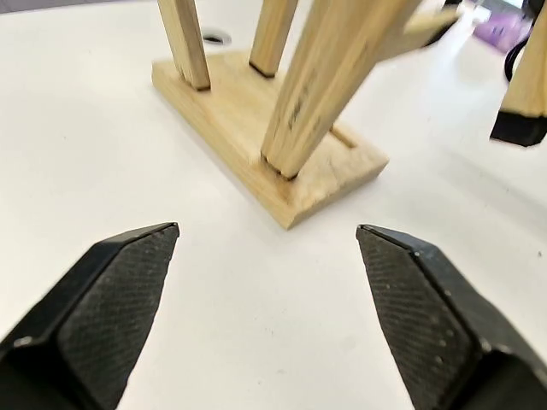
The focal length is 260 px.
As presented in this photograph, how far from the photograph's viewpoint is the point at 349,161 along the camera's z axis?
24.8cm

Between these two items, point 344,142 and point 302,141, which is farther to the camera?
point 344,142

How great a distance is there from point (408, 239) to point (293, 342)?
125 mm

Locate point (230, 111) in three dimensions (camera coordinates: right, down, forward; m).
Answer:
(-0.041, -0.103, 0.251)

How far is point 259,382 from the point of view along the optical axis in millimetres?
155

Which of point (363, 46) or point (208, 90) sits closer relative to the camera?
point (363, 46)

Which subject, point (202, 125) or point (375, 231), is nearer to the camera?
point (375, 231)

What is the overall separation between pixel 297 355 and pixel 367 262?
0.104m

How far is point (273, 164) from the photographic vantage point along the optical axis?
216mm

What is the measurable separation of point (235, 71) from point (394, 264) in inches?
11.55

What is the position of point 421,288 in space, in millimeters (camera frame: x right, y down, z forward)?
(35, 16, 61)

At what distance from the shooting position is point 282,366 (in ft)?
0.530

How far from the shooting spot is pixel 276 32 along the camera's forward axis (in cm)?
27.0

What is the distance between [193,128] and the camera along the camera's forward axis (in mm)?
259

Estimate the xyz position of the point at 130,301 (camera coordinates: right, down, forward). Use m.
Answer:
(-0.038, 0.022, 0.069)

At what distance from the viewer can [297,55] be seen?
14.8 centimetres

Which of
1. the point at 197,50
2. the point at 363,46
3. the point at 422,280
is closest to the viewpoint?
the point at 422,280

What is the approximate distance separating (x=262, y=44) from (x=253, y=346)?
296 millimetres

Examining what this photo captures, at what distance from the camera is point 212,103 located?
250 mm

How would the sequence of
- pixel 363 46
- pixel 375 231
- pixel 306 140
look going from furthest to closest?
pixel 306 140
pixel 363 46
pixel 375 231

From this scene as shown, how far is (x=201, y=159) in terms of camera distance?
0.795 feet

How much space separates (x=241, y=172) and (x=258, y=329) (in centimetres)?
12.9

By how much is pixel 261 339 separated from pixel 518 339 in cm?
14.2
